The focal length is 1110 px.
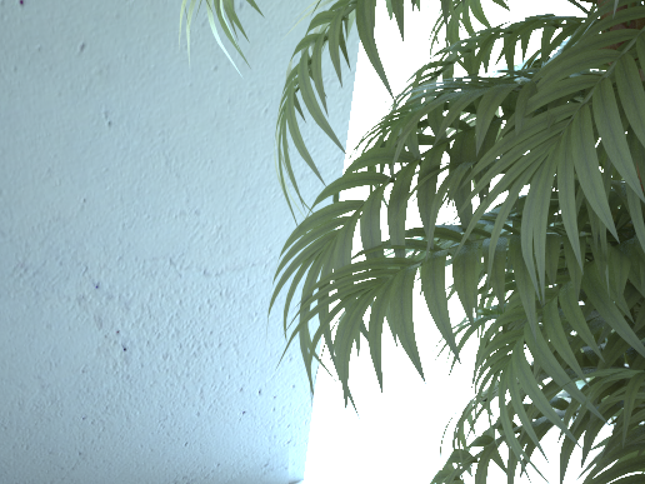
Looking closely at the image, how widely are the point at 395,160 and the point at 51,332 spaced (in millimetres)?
1513

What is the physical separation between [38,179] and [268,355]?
78 centimetres

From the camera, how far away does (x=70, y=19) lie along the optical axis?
1677 mm

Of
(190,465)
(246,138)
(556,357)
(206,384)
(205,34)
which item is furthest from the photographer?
(190,465)

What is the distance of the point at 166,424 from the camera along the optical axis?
2.51 m

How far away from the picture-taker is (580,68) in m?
0.75

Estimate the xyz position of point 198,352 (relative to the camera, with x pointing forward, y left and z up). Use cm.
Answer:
(237, 26, -23)

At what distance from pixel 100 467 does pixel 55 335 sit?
0.49 metres

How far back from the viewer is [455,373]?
3.36m

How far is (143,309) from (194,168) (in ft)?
1.20

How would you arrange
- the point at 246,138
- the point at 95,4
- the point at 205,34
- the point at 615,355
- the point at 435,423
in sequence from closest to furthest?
1. the point at 615,355
2. the point at 95,4
3. the point at 205,34
4. the point at 246,138
5. the point at 435,423

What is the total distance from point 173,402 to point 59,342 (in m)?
0.37

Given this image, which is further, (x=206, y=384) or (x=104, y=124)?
(x=206, y=384)

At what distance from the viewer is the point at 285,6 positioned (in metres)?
1.81

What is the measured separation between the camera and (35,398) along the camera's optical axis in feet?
7.50

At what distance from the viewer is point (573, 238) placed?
69 cm

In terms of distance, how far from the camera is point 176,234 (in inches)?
82.5

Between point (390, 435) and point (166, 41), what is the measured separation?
1.61 meters

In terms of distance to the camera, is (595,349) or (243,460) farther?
(243,460)

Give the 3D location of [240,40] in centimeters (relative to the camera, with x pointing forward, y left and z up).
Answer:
(182, 14, 33)

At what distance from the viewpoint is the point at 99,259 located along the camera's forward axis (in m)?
2.07

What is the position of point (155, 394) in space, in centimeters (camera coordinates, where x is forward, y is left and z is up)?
(242, 36, -33)

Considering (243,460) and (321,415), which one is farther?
(321,415)
